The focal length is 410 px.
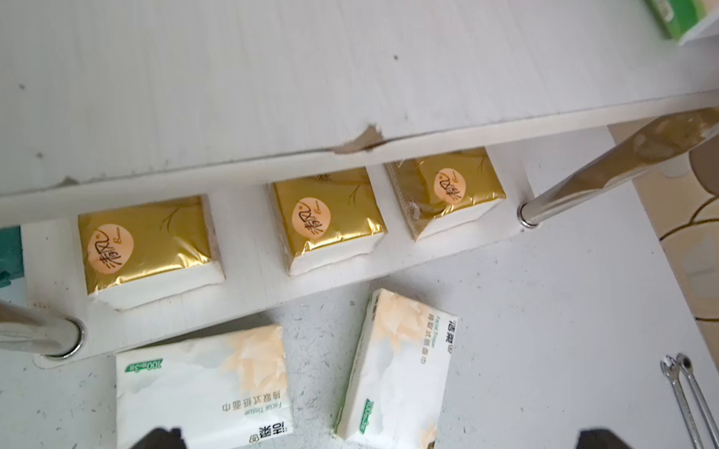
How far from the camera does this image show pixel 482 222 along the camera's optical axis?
1.478 ft

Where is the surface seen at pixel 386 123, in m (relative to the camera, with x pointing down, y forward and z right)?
(-0.028, 0.122, 0.008)

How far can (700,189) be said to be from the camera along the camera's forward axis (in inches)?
23.32

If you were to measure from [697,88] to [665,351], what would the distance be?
0.509m

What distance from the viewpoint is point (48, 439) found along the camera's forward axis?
1.181 ft

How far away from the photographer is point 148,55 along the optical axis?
110 mm

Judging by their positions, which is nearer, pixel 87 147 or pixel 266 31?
pixel 87 147

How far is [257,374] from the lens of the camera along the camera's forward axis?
0.360 m

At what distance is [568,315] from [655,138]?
0.275m

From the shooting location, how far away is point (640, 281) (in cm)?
56.4

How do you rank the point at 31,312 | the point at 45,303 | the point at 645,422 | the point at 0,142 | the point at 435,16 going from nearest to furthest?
the point at 0,142
the point at 435,16
the point at 31,312
the point at 45,303
the point at 645,422

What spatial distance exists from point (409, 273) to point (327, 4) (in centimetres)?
37.9

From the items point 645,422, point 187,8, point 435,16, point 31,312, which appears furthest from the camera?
point 645,422

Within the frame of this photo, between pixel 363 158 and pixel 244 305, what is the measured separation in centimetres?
27.6

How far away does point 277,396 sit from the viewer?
360mm

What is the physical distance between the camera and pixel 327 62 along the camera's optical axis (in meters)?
0.123

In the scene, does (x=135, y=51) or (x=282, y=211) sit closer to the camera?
(x=135, y=51)

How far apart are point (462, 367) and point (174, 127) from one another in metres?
0.432

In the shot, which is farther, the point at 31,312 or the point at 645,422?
the point at 645,422

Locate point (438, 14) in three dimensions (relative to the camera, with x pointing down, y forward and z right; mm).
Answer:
(-68, 140, 28)

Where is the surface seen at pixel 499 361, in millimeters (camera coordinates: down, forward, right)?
(150, 477, 166)

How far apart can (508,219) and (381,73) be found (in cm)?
37.4

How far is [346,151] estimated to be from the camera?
11.8 centimetres
